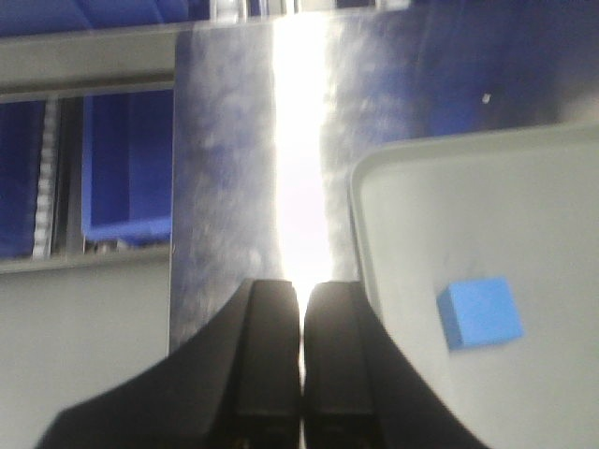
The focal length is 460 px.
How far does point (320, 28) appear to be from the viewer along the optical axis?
0.423 metres

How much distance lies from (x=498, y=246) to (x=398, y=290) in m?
0.077

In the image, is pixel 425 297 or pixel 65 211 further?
pixel 65 211

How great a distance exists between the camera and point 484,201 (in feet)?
1.101

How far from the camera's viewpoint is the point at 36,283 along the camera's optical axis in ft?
3.572

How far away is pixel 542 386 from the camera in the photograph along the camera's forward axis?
0.934ft

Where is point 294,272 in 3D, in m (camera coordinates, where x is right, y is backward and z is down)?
(0.005, -0.325, 0.048)

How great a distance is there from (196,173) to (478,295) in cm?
21.8

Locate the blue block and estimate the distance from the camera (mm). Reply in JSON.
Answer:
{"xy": [478, 313], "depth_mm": 270}

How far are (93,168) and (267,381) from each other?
2.778ft

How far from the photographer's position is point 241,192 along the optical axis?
35.5 centimetres

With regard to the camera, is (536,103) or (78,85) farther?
(78,85)

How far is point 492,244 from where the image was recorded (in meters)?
0.322

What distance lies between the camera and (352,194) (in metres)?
0.337

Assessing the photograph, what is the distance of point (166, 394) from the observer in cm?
7.0

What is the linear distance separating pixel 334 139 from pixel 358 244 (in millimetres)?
95

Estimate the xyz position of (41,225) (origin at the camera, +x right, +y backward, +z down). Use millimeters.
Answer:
(-536, -1023, 48)

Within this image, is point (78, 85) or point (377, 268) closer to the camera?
point (377, 268)
